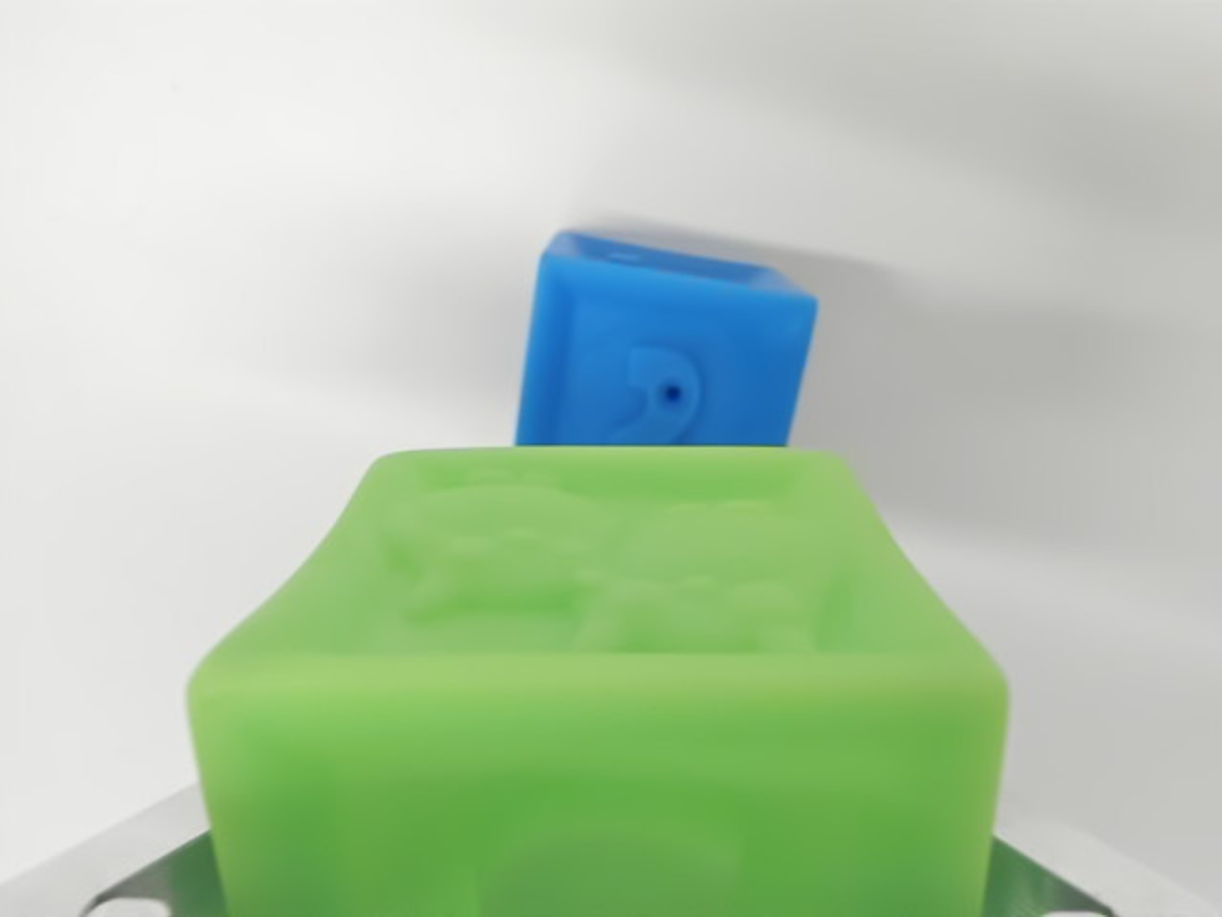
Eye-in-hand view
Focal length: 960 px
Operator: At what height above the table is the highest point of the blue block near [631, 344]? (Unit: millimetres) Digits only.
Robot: 51
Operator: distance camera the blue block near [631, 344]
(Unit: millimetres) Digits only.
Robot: 188
